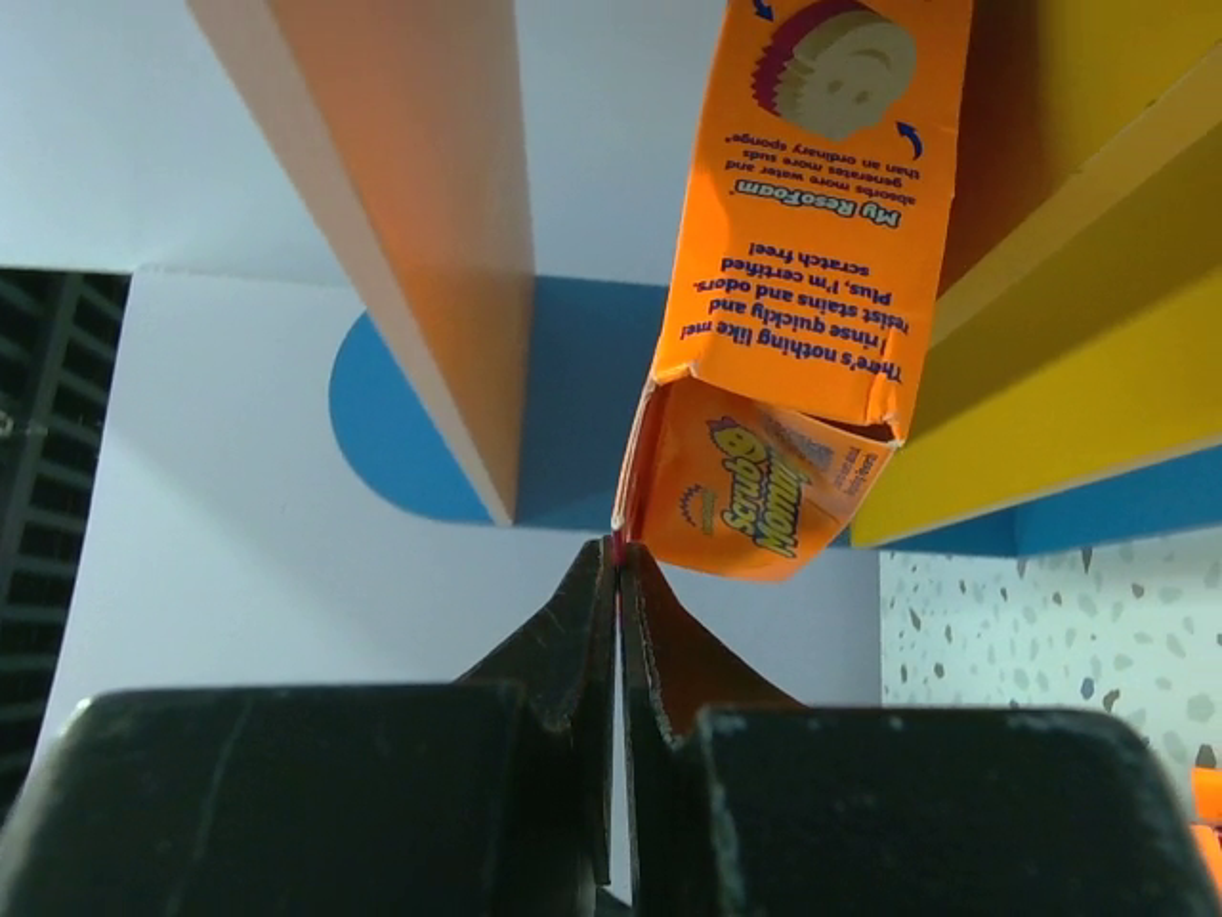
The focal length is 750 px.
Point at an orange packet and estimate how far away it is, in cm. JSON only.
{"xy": [774, 411], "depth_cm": 12.2}
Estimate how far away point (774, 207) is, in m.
0.121
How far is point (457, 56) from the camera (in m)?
0.213
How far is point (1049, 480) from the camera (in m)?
0.330
